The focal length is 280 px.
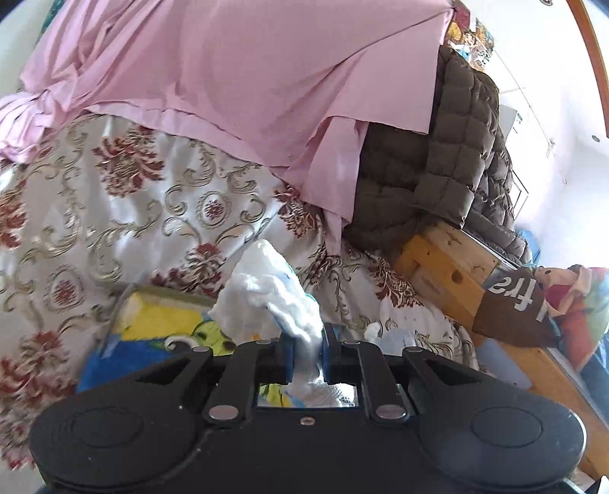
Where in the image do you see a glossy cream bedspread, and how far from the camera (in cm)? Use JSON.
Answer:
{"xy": [113, 213], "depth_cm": 36.8}

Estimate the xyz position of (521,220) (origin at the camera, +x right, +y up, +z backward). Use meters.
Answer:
(1.739, 0.340, -1.821)

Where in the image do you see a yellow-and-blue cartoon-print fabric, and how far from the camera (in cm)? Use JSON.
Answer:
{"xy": [151, 331], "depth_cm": 33.4}

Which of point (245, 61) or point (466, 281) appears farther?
point (245, 61)

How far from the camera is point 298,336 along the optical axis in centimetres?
11.7

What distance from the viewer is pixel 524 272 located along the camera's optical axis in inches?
17.73

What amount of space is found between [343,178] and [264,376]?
0.62 metres

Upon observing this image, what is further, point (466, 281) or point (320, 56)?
point (320, 56)

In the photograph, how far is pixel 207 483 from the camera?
3.8 centimetres

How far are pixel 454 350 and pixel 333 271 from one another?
0.31 m

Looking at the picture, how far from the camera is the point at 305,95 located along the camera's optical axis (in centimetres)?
79.6

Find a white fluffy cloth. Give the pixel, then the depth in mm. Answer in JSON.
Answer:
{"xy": [273, 293], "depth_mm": 122}

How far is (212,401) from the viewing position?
0.06 meters

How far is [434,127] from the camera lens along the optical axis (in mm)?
600

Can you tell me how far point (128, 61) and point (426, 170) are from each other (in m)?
0.86

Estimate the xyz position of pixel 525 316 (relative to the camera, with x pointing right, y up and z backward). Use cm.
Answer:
(39.5, -10.0, -39.8)

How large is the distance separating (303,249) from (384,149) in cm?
34.5

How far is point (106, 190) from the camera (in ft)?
1.23

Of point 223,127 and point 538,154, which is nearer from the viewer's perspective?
point 223,127

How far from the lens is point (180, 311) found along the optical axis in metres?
0.38
